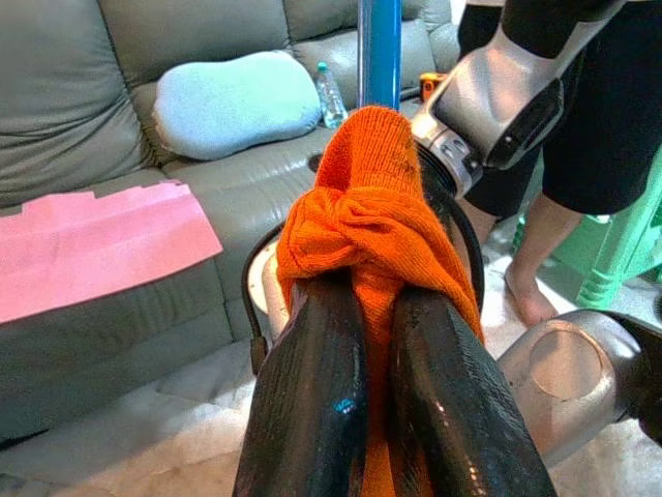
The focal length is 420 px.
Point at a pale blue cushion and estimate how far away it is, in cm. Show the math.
Location: (229, 103)
Edge pixels: (156, 122), (314, 83)
Span in the image = √((314 - 156)² + (122 - 83)²) = 163 px
Actual span ≈ 44.9 cm
Depth = focal length · actual span / span in the image = 420 · 44.9 / 163 = 115.7 cm
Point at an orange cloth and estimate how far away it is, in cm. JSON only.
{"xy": [366, 220], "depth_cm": 7.5}
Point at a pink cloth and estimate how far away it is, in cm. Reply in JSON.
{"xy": [74, 247], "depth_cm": 82.4}
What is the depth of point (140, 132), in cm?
113.6
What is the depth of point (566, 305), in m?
1.130
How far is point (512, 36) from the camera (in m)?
0.243
